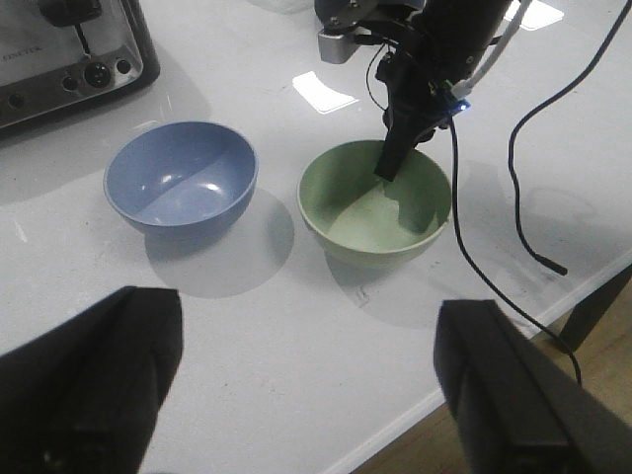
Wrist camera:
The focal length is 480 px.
- Depth reading at the point at 576,136?
- About 0.550 m.
- Depth reading at the point at 459,296?
- About 0.416 m.
- Depth reading at the point at 382,90?
- About 0.608 m.
- Depth reading at the point at 278,339?
- About 0.390 m.
